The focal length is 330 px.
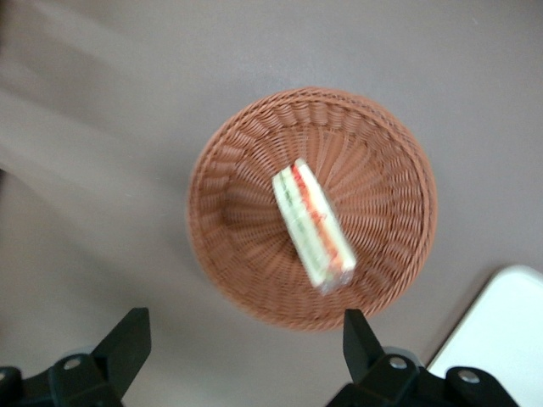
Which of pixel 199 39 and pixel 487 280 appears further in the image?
pixel 487 280

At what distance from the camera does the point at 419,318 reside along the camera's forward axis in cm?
46.0

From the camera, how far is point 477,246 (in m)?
0.43

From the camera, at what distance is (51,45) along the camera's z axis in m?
0.41

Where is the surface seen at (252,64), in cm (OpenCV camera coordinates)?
(-2.7, -17.8, 40.5)

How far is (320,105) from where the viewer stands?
1.227 ft

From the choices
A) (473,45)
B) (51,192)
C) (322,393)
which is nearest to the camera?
(473,45)

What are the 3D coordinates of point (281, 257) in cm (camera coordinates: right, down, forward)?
(1.0, 6.7, 44.4)

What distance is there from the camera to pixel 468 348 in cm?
46.3

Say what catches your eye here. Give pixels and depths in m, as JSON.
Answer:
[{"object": "tray", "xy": [501, 331], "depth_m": 0.455}, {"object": "sandwich", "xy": [313, 224], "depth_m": 0.346}, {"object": "basket", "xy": [230, 178], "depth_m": 0.426}]

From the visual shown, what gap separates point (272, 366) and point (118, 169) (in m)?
0.36

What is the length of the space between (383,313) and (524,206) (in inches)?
9.02

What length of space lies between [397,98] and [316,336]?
0.34 meters

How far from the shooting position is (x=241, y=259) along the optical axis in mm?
445

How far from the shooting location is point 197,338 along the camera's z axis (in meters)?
0.49

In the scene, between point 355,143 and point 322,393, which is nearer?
point 355,143

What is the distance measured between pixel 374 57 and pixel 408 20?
0.06m

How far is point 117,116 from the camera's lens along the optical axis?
1.404 feet
